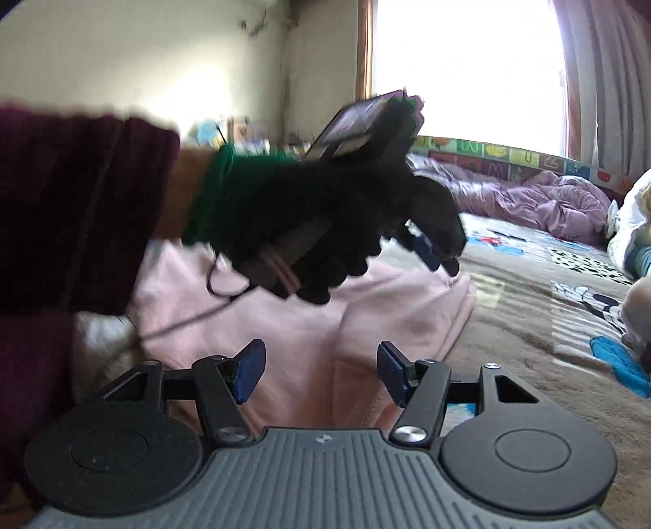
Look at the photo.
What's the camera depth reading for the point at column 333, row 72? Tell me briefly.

Estimated at 1.97 metres.

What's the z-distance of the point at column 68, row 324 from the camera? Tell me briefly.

About 0.25 metres from the camera.

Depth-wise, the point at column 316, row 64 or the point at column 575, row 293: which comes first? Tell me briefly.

The point at column 575, row 293, it seems.

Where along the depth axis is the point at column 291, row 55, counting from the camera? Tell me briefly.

It's roughly 2.14 metres from the lens.

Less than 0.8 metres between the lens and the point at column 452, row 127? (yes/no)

no

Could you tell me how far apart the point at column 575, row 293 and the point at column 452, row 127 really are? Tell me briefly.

Estimated: 1.64 metres.

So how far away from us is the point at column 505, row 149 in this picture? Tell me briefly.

Approximately 1.40 metres.

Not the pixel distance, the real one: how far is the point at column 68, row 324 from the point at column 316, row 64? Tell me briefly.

Approximately 2.52 metres.

